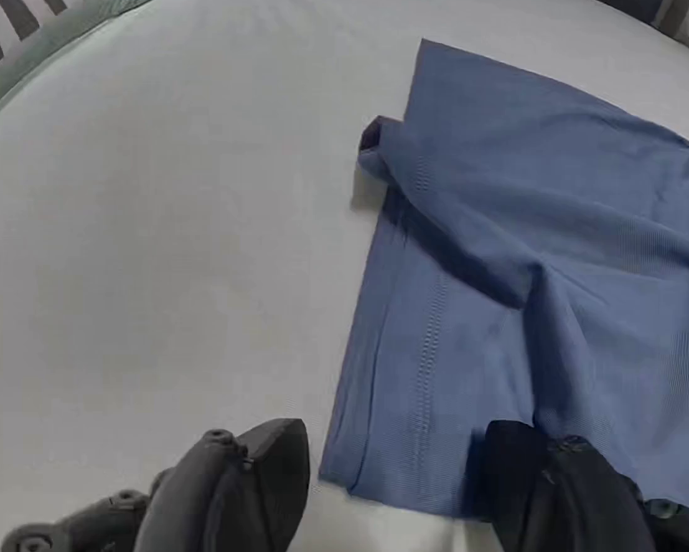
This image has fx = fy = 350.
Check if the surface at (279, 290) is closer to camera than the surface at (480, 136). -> yep
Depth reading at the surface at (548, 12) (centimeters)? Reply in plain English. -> 42.3 cm, roughly.
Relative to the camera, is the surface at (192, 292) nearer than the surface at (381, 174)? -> yep
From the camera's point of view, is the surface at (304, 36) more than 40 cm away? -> nope
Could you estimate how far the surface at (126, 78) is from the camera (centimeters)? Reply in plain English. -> Approximately 24.1 cm.
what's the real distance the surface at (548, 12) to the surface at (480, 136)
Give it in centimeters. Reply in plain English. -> Somewhere around 50.0 cm.
